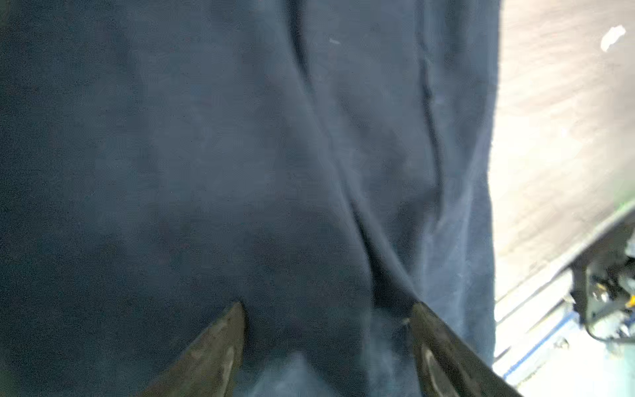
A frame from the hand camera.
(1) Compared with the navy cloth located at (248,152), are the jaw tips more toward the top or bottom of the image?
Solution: bottom
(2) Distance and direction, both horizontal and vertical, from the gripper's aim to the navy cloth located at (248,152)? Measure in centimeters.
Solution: left 2.8; up 6.2
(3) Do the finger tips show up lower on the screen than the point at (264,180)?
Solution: yes
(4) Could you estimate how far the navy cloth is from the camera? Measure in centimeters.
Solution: 8.8
